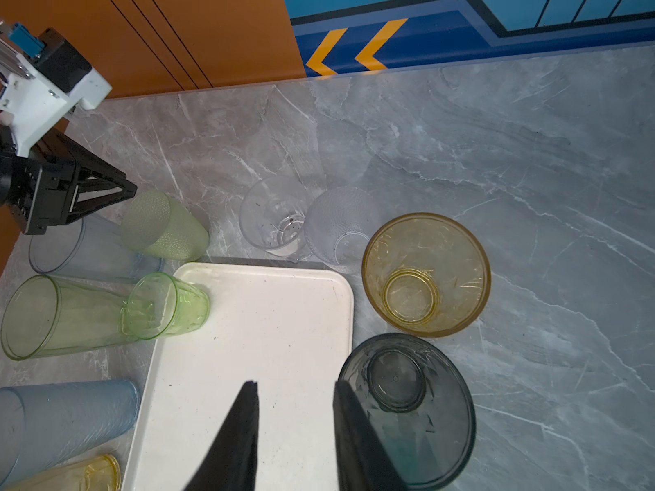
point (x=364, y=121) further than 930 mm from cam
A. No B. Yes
A. No
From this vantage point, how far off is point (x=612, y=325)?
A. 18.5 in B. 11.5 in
B. 11.5 in
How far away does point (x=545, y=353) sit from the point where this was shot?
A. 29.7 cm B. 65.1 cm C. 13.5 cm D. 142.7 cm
A. 29.7 cm
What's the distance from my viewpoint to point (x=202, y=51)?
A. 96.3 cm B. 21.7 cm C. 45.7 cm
C. 45.7 cm
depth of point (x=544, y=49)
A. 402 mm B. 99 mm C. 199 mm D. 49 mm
A. 402 mm
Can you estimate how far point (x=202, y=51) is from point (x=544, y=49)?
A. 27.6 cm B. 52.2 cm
B. 52.2 cm
